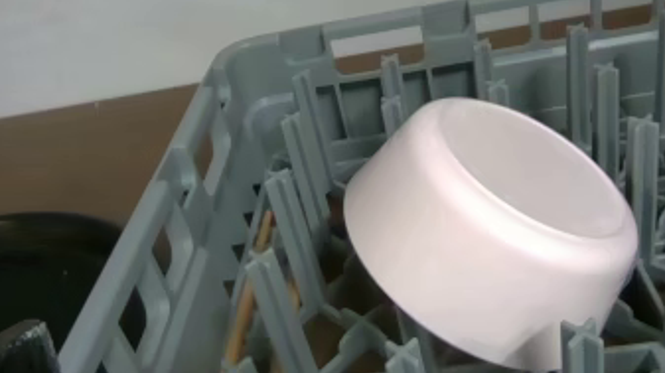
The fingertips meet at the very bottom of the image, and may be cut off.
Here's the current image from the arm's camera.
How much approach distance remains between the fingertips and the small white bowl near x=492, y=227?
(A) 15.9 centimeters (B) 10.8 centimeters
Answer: B
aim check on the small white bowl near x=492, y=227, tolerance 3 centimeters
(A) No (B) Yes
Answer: A
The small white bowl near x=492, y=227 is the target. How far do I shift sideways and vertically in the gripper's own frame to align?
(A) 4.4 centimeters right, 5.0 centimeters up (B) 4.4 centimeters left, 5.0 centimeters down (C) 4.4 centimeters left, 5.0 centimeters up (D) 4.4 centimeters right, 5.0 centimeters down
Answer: D
